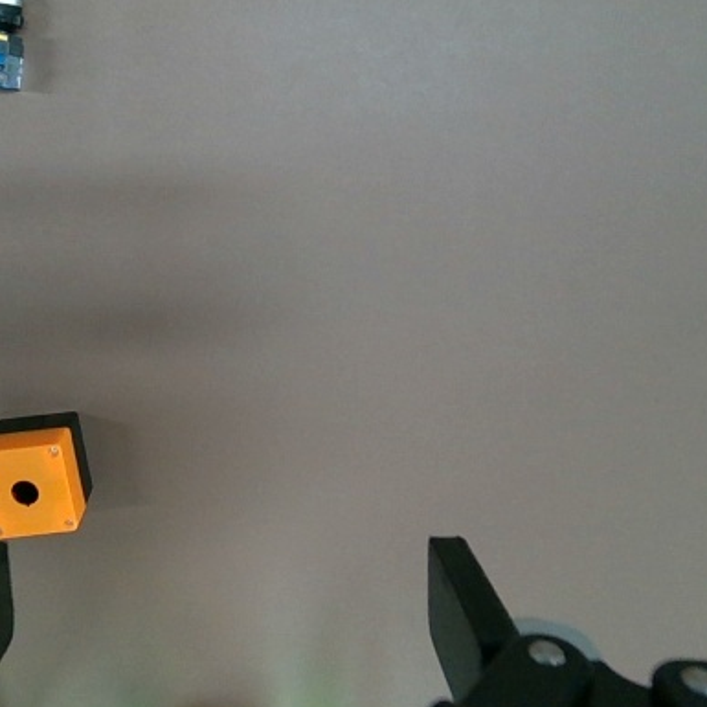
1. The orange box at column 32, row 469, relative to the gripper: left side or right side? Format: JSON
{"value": "left"}
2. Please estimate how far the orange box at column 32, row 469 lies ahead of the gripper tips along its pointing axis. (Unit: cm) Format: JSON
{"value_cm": 38.9}
